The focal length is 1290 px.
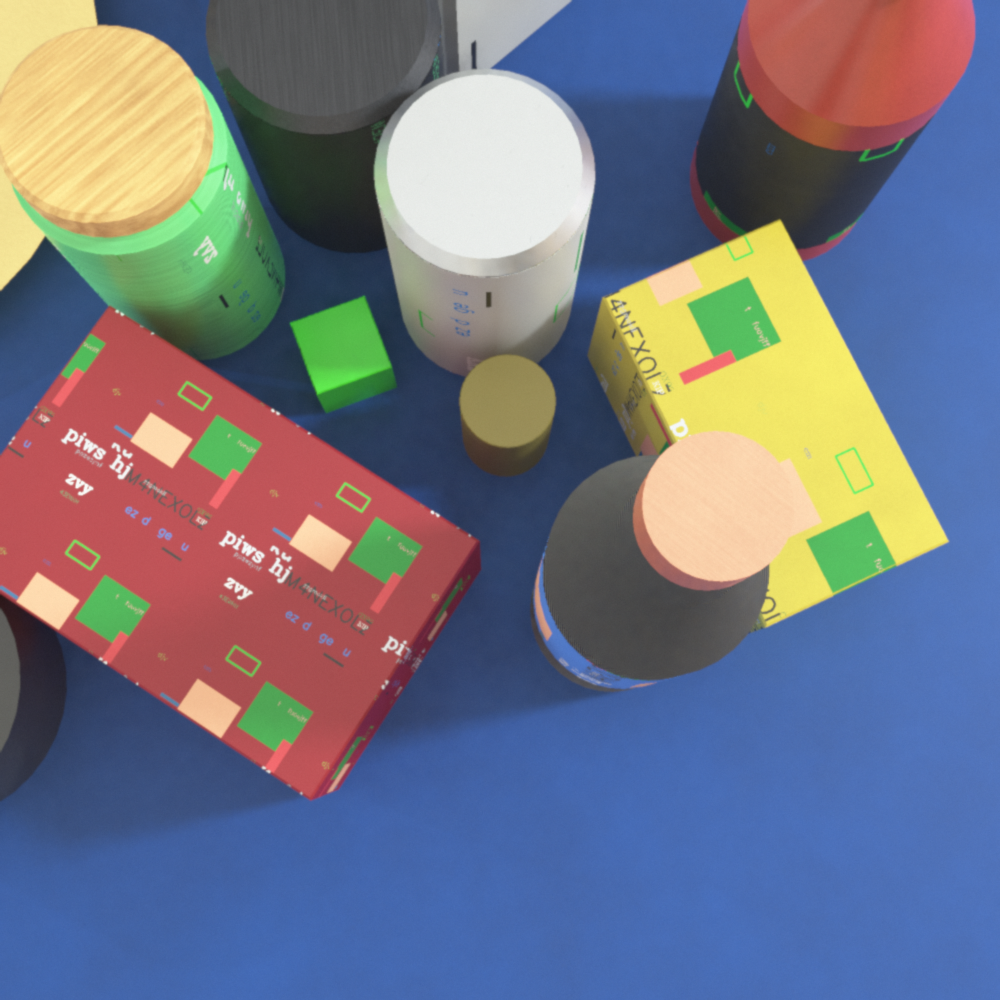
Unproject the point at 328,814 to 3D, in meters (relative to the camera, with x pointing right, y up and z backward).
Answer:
(-0.062, -0.114, -0.468)

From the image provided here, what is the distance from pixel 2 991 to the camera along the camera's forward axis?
0.456m

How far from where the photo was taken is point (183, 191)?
14.60 inches

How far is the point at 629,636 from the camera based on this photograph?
0.322m

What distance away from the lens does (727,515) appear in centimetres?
25.4

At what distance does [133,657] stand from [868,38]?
287 mm

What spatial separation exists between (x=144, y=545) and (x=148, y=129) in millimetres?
127

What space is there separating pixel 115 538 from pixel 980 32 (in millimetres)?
392

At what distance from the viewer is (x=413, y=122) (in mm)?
384

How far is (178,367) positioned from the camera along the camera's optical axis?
418 millimetres

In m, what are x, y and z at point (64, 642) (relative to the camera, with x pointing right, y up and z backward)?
(-0.161, -0.053, -0.478)

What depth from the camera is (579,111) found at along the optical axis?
1.693 ft

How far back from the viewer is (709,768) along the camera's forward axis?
1.547 ft

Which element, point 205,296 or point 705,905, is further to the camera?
point 705,905

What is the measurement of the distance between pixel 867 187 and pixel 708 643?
7.83 inches
